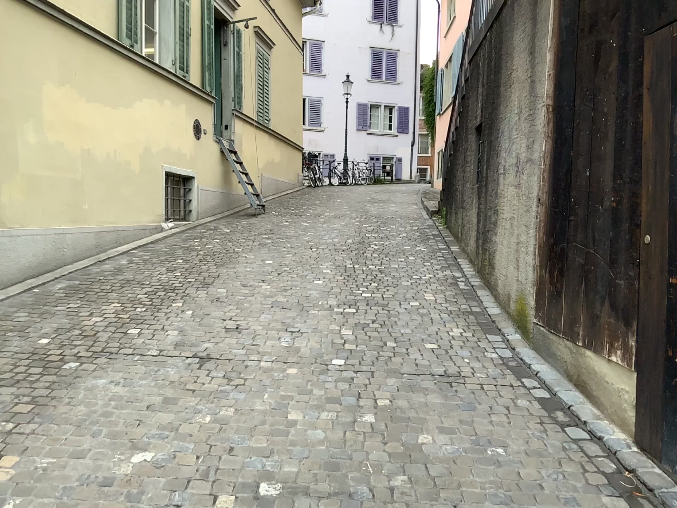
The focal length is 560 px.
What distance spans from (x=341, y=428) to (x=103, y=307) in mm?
2808

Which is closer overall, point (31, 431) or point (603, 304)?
point (31, 431)

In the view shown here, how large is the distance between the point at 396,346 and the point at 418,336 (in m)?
0.33

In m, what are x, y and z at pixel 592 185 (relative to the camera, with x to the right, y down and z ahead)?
(1.57, -0.42, 3.42)

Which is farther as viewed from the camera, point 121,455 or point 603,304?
point 603,304

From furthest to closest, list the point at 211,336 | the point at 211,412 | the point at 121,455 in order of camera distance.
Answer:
the point at 211,336 → the point at 211,412 → the point at 121,455

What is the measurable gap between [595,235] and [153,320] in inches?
134

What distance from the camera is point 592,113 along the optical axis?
3.43 m

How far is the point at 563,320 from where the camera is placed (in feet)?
12.4

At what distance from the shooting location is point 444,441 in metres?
2.98

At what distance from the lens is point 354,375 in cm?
379

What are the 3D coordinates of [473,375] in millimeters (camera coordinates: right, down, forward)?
(973, 842, 3910)

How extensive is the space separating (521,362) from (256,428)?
7.16 ft

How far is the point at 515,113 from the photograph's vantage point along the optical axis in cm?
495

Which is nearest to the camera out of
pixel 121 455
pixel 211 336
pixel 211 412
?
pixel 121 455

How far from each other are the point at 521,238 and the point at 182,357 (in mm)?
2849

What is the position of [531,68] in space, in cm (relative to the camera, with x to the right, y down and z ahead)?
(159, -148, 451)

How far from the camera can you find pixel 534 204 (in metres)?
4.33

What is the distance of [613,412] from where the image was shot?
3.15 meters

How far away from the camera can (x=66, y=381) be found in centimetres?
349

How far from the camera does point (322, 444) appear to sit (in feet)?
9.50

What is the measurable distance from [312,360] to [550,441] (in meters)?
1.67
